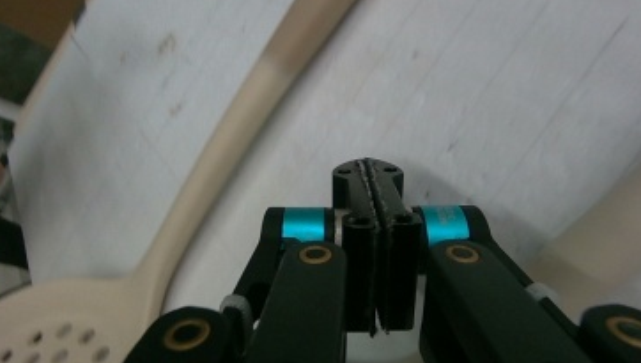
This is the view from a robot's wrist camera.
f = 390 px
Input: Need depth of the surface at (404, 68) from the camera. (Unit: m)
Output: around 0.125 metres
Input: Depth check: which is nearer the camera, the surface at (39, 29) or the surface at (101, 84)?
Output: the surface at (101, 84)
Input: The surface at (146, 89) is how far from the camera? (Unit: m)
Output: around 0.229 metres
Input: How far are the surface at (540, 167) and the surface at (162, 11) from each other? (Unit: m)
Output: around 0.245 metres
